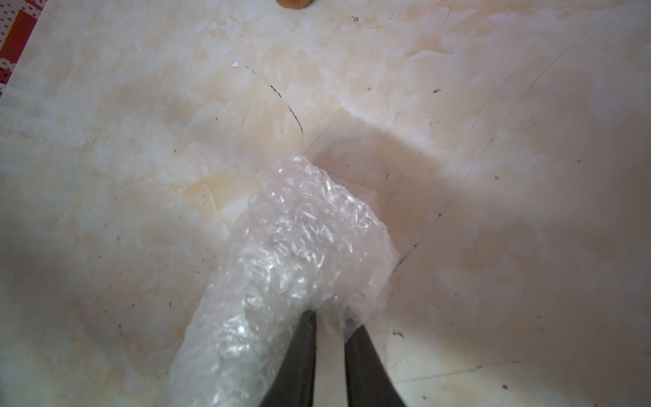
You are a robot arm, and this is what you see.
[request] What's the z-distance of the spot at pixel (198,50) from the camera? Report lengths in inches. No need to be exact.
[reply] 8 inches
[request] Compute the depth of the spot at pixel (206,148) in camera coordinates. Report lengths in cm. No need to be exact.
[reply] 19 centimetres
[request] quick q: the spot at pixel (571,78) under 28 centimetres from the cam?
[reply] yes
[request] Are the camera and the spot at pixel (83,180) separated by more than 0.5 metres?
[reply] no
